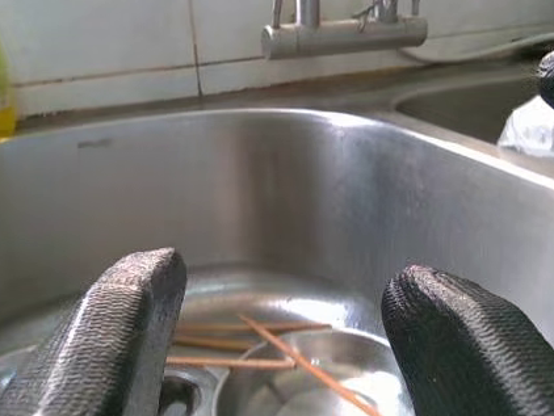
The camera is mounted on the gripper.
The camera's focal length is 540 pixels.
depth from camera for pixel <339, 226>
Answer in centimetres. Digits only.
48.1
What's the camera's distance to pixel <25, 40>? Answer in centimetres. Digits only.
47.5
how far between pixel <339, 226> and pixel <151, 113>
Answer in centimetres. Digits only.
20.6
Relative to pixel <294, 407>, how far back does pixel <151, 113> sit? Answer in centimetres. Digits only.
8.9
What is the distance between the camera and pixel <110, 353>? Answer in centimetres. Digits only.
6.4
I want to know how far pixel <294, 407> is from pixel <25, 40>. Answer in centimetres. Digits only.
39.8
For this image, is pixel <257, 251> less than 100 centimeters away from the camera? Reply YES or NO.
YES.
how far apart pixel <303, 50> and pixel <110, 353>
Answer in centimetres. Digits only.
43.5
